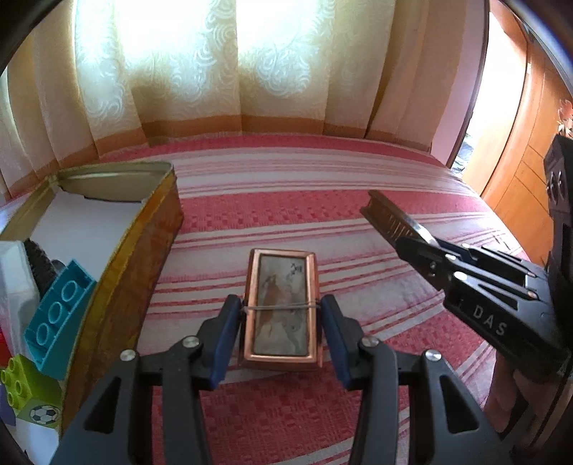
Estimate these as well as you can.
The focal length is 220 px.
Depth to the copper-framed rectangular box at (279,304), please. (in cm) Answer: About 11.4 centimetres from the camera.
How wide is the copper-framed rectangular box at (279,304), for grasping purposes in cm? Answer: About 3.8 centimetres.
